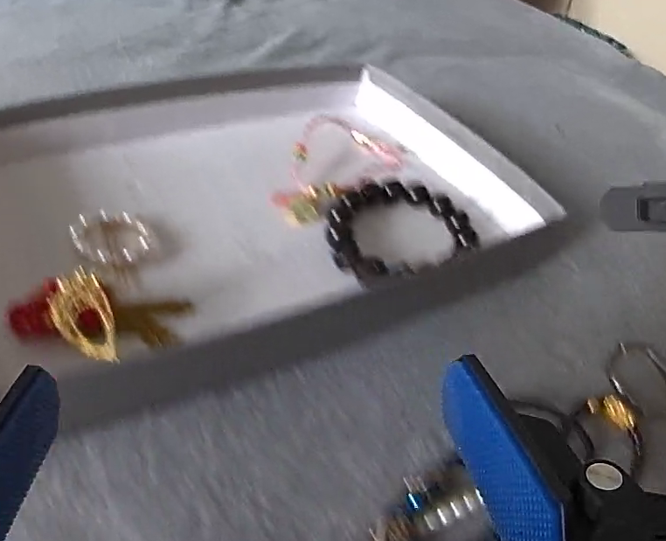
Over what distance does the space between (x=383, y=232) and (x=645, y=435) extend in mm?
169

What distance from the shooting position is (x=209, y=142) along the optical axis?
12.45 inches

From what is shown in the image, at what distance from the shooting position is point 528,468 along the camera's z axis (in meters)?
0.08

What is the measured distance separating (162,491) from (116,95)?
224mm

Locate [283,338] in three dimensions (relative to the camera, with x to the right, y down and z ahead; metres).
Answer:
(-0.017, 0.024, 0.186)

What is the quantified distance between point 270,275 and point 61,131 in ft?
0.50

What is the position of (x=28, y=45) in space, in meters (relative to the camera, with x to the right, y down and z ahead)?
(-0.275, -0.205, 0.404)

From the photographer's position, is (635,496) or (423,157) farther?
(423,157)

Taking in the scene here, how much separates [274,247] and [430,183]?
12.0cm

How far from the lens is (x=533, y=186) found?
28.4 centimetres

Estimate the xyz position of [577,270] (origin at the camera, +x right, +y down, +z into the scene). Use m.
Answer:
(0.144, 0.002, 0.294)

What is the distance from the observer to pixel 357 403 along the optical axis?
7.90 inches

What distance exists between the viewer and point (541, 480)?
0.251 ft

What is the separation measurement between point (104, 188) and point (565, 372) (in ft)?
0.82

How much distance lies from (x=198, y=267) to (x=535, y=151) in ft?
0.98

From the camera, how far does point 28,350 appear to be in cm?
18.1

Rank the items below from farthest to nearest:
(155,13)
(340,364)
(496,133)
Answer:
(155,13) > (496,133) > (340,364)

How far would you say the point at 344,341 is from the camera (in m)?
0.21

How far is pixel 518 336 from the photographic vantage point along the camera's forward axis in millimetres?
245

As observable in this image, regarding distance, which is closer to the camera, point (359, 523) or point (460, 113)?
point (359, 523)

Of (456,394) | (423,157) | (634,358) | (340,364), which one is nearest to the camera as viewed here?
(456,394)

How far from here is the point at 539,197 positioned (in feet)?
0.92

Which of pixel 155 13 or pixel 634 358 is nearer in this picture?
pixel 634 358
